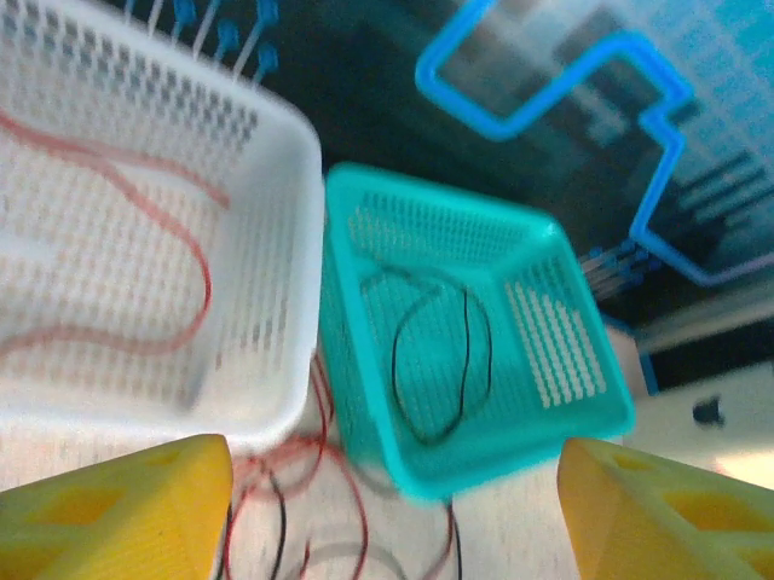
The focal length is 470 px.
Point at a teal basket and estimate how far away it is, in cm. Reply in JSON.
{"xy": [363, 399], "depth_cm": 31.0}
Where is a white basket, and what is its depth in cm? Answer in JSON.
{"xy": [272, 411], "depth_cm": 27.0}
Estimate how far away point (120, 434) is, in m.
0.217
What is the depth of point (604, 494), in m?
0.076
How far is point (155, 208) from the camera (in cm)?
37.9
